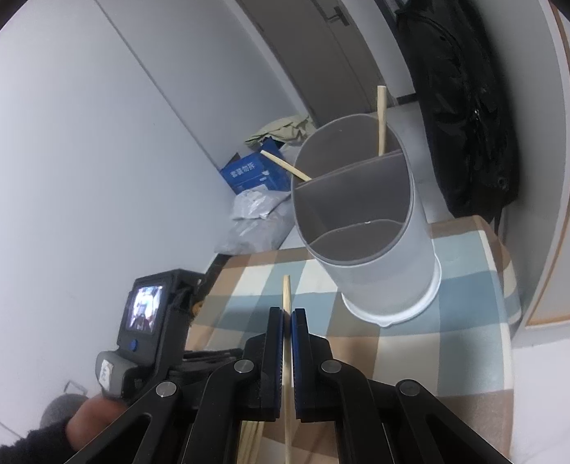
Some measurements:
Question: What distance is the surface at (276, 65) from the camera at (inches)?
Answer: 77 in

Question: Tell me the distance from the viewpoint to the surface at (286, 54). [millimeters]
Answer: 1883 mm

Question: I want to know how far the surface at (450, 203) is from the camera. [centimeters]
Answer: 39 cm

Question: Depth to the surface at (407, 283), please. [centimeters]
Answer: 18 cm

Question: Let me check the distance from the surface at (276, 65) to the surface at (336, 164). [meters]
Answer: 2.28 m

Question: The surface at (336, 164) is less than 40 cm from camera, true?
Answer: yes

